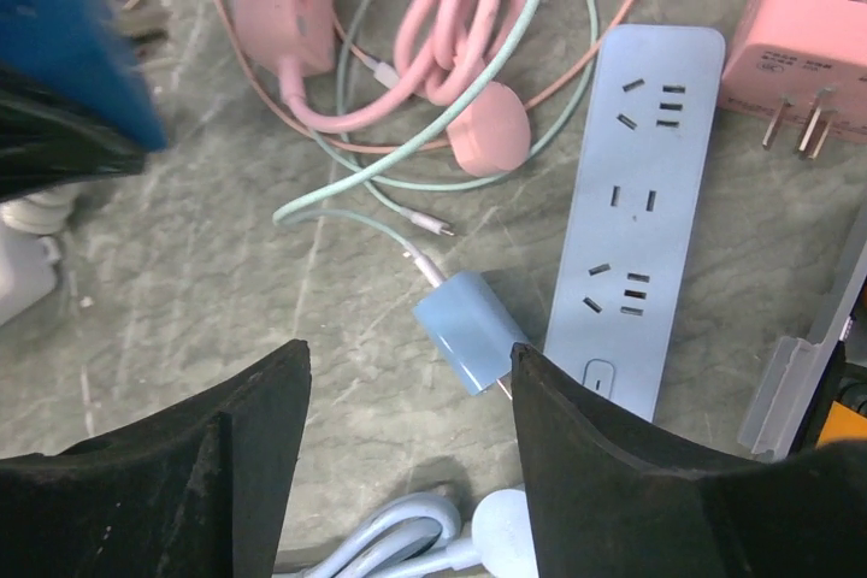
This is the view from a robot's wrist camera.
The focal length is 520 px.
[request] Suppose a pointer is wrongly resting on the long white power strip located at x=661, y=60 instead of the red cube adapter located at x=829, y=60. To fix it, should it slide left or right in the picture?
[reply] right
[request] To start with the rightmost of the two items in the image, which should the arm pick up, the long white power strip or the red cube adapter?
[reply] the red cube adapter
